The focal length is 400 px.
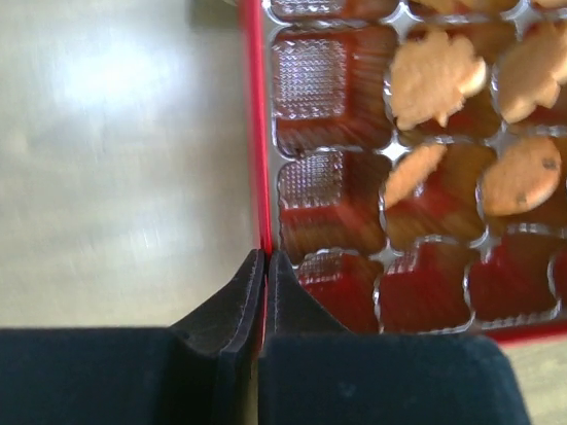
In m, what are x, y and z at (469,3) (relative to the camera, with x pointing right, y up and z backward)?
(0.067, 0.075, -0.143)

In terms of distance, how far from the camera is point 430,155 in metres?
0.16

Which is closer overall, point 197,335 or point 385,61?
point 197,335

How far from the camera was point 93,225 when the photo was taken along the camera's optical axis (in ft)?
0.63

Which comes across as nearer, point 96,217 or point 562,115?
point 562,115

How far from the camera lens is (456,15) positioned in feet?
0.47

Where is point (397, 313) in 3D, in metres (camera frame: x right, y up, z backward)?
(0.046, -0.041, -0.162)

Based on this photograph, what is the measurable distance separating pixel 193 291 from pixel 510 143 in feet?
0.54

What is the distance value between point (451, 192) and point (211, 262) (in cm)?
12.0

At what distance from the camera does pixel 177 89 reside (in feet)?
0.58

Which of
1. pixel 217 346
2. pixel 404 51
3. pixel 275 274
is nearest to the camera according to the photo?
pixel 217 346

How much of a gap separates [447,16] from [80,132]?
157 millimetres

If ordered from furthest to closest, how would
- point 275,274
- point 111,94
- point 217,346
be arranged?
1. point 111,94
2. point 275,274
3. point 217,346

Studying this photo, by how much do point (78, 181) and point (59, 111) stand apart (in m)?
0.03

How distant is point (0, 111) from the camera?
0.557 ft

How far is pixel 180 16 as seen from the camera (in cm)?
16.6

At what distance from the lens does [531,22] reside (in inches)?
5.71

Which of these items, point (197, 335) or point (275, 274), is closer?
point (197, 335)

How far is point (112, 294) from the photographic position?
0.21 metres

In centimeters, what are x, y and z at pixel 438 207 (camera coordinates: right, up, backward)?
(6.7, 0.2, -17.3)

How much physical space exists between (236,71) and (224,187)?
5.4 centimetres

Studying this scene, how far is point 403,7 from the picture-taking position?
5.74 inches

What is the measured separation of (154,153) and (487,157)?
0.14 meters
